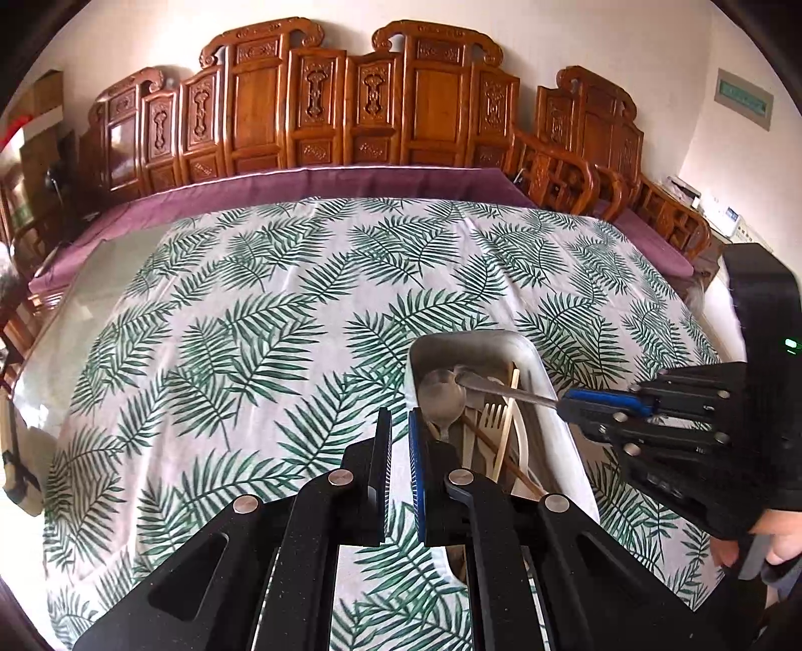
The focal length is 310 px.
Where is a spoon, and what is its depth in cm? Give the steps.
Position in the image: (441, 398)
Opposite edges: (426, 375), (456, 420)
Apparent span = √((456 − 426)² + (420 − 375)²) = 54 px
True span ≈ 4.8 cm
Distance from the camera = focal length × true span / apparent span = 310 × 4.8 / 54 = 27.6 cm
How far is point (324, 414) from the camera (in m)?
0.266
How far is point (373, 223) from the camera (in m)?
0.493
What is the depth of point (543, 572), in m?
0.051
